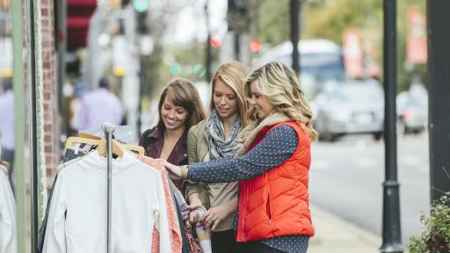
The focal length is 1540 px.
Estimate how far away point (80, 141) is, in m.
7.57
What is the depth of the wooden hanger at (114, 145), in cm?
743.9
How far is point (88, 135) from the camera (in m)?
7.73
